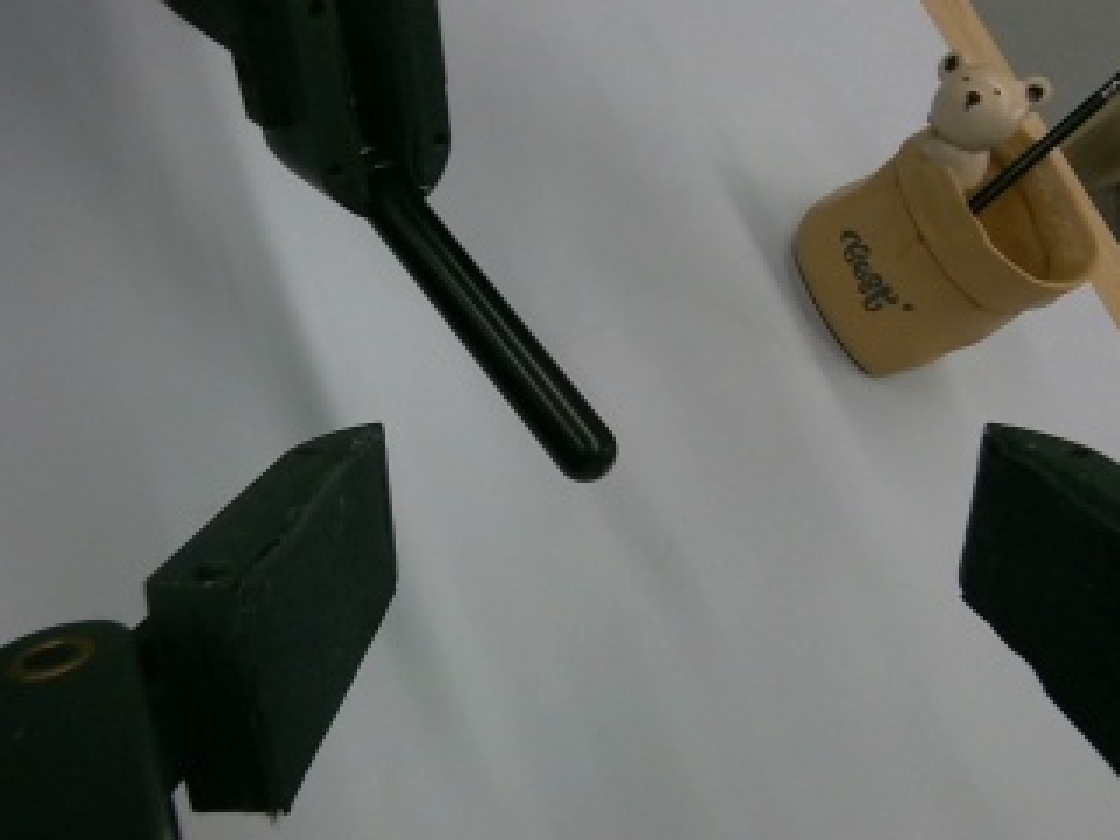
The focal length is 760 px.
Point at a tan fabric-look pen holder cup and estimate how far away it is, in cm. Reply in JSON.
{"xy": [925, 271], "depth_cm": 26.2}
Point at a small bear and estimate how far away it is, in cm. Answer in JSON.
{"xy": [985, 99], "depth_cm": 23.3}
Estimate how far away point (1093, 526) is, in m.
0.07
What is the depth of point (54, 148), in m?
0.21
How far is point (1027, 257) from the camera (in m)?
0.29
